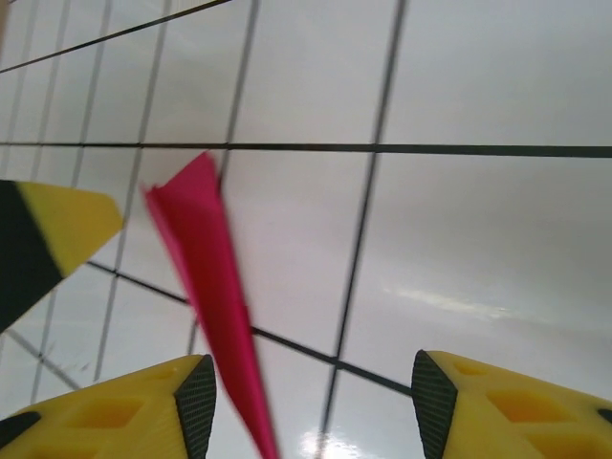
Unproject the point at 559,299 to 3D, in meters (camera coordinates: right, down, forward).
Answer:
(0.087, 0.023, 0.127)

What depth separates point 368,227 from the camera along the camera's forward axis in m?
0.172

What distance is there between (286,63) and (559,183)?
0.492 ft

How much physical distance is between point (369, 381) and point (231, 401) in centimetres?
8.0

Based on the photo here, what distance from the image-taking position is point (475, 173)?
14.8cm

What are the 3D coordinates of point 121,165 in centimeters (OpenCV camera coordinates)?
(-14.7, -5.4, 30.1)

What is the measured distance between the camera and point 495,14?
0.150m

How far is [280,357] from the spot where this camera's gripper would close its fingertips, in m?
0.103

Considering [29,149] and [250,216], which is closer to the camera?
[250,216]

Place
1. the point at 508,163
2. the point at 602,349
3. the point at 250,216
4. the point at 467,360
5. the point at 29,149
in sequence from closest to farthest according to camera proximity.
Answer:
the point at 467,360 < the point at 602,349 < the point at 508,163 < the point at 250,216 < the point at 29,149

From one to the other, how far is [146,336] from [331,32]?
8.73 inches

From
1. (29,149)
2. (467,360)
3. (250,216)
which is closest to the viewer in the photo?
(467,360)

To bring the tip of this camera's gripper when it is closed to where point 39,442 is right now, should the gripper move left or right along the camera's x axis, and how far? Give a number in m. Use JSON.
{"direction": "left", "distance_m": 0.043}

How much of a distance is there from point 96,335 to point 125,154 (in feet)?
0.476

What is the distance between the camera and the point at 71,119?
0.368 metres

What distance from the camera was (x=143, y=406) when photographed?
0.219 feet

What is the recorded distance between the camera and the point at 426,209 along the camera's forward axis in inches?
6.19

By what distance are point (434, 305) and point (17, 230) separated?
0.151 metres

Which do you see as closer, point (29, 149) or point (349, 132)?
point (349, 132)

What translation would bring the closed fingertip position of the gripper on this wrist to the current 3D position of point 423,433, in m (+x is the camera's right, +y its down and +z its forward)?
(0.025, 0.012, -0.005)

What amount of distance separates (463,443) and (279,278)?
0.455ft

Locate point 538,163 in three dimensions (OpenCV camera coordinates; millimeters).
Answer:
(84, -25, 135)

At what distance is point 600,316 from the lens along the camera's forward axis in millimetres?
121

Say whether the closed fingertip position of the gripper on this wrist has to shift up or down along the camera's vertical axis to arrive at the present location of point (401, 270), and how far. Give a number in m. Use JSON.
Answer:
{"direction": "up", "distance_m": 0.019}

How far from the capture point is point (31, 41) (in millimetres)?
459

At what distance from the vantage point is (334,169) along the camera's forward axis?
7.30 inches

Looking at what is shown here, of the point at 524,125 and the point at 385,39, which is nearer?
the point at 524,125
